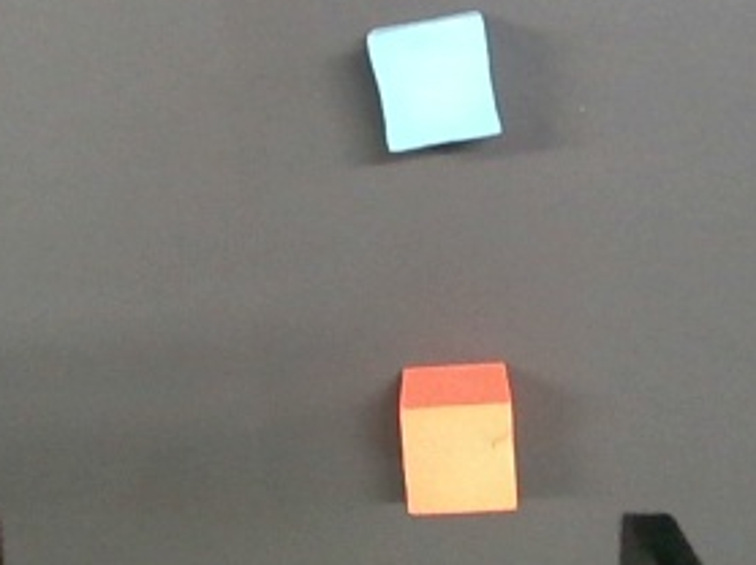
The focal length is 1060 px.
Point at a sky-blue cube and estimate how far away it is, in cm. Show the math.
Pixel: (428, 66)
Endpoints: (424, 22), (444, 143)
Size in the image = sqrt((444 - 424)**2 + (143 - 22)**2) = 123 px
True size ~ 6.3 cm
Depth = focal length * true size / size in the image = 1060 * 6.3 / 123 = 54.3 cm
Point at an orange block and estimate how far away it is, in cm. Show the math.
Pixel: (458, 435)
Endpoints: (453, 368), (462, 511)
Size in the image = sqrt((462 - 453)**2 + (511 - 368)**2) = 143 px
True size ~ 8.0 cm
Depth = focal length * true size / size in the image = 1060 * 8.0 / 143 = 59.3 cm
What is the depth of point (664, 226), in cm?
60.0
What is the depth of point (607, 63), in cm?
58.6
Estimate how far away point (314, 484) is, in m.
0.645
